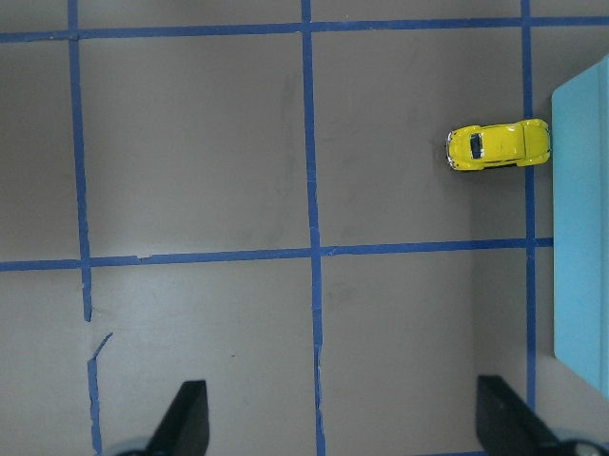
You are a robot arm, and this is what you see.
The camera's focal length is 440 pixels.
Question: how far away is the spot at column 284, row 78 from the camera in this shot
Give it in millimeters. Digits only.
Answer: 469

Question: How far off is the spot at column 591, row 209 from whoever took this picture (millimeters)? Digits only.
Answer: 413

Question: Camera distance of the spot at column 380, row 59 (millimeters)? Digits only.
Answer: 471

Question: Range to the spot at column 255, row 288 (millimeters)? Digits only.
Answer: 481

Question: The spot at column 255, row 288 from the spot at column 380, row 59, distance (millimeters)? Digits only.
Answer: 280

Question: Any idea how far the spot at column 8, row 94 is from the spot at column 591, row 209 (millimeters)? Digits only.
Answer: 594

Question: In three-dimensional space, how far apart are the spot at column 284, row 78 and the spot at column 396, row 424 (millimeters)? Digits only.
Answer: 399

